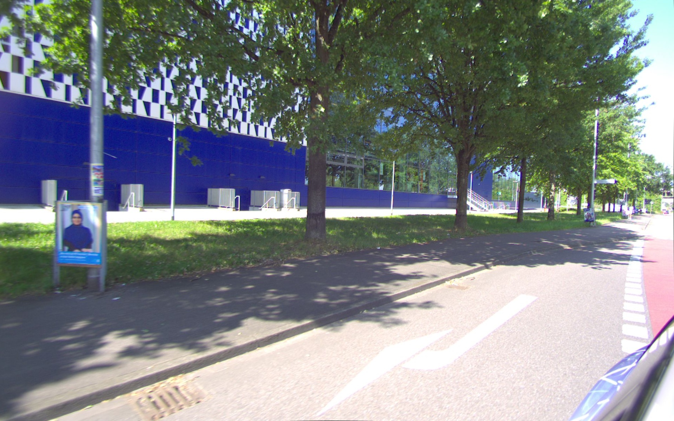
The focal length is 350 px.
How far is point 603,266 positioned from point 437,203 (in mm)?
36437

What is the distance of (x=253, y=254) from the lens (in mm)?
7816

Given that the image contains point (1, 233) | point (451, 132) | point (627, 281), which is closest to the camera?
point (627, 281)

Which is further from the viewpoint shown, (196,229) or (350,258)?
(196,229)

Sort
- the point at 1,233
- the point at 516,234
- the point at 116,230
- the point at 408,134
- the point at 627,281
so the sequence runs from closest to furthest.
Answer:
the point at 627,281 → the point at 1,233 → the point at 116,230 → the point at 516,234 → the point at 408,134

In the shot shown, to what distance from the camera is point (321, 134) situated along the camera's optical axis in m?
9.20

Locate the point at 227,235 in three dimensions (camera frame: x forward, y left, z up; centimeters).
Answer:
(1122, 339, -90)

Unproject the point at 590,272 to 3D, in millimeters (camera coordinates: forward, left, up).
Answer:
(8168, -6040, -1483)

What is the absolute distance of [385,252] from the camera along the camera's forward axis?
9.79 metres

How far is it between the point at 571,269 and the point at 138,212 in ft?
54.2

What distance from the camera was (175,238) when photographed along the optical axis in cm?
990

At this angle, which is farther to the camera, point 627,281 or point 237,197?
point 237,197

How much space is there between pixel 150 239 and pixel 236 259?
356cm

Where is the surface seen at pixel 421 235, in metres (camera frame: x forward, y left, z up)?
(14.10, -3.58, -1.12)

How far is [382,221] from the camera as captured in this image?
62.8ft

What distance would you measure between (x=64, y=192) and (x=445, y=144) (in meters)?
18.2

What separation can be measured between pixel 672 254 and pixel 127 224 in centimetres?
1772

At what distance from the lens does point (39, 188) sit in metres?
16.1

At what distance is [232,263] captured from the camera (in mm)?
7092

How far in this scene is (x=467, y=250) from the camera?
11.0m

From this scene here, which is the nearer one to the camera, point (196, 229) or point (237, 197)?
point (196, 229)

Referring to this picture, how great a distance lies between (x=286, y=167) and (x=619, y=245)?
20.1m

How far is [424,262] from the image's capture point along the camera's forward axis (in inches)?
334
